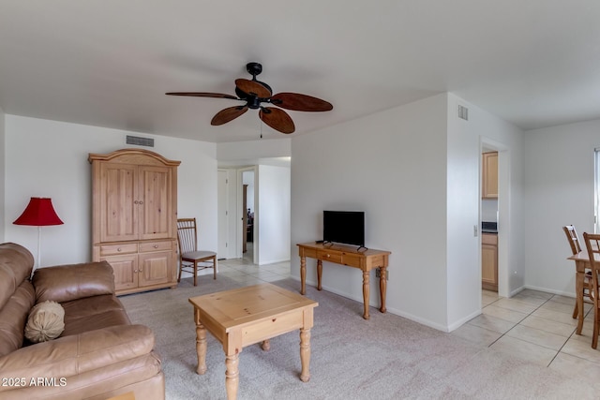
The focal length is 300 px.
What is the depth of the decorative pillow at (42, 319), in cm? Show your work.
Opposite edges: (45, 300), (45, 341)
Actual span ≈ 23.8 cm
Span in the image = 341 − 300 = 41 px
Depth = focal length × actual span ÷ span in the image = 300 × 23.8 ÷ 41 = 174.1 cm
